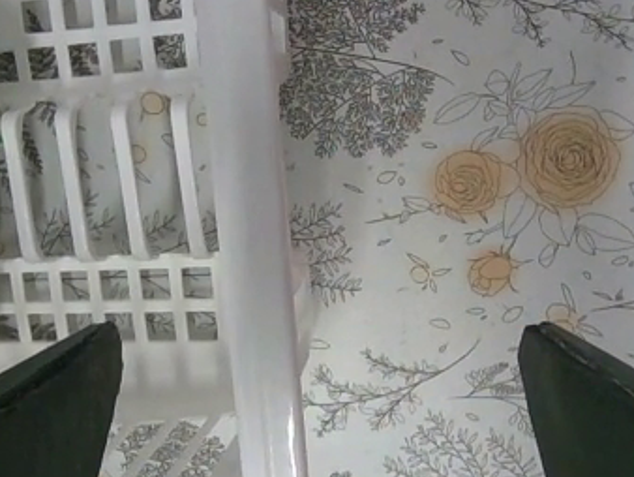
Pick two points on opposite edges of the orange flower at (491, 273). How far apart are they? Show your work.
Actual span ≈ 2.0 cm
Opposite edges: (469, 273), (516, 273)
Span in the image = 516 − 469 = 47 px
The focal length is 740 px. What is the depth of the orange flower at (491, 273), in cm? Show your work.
Depth = focal length × actual span ÷ span in the image = 740 × 2.0 ÷ 47 = 31.5 cm
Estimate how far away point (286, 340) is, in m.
0.179
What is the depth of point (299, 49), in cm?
31.0
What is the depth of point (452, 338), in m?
0.321
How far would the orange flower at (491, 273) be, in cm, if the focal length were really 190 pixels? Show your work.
Depth = focal length × actual span ÷ span in the image = 190 × 2.0 ÷ 47 = 8.1 cm
